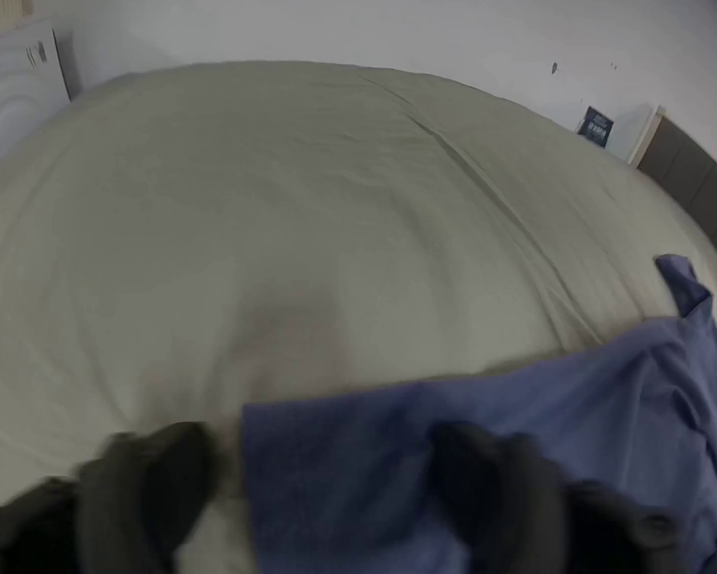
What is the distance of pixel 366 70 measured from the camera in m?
0.520

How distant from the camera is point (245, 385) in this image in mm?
100

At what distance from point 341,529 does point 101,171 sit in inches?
12.08

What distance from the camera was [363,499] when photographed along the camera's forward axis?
82mm

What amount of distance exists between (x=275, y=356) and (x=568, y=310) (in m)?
0.176

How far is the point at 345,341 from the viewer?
119mm

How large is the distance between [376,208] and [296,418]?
13.1 cm

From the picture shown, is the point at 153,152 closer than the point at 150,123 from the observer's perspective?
Yes

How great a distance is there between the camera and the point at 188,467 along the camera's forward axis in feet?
0.226

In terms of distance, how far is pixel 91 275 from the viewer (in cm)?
11.3

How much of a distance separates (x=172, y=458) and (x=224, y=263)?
9.5cm

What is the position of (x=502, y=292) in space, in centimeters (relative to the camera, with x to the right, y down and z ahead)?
(8.2, 0.2, 15.1)

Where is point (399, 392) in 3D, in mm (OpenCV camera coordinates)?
(17, 41, 108)

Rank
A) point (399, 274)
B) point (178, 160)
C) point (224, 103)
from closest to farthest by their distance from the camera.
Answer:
point (399, 274), point (178, 160), point (224, 103)

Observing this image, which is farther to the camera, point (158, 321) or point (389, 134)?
point (389, 134)

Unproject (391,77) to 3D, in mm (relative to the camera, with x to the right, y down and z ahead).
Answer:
(80, -432, 492)

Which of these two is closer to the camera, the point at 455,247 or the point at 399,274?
the point at 399,274

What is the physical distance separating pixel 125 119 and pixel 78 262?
11.10 inches

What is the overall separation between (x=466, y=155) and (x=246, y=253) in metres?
0.238

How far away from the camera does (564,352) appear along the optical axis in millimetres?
134

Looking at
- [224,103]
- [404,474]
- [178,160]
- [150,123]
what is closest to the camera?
[404,474]

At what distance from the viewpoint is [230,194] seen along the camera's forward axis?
0.543 feet

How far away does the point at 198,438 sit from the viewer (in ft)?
0.267
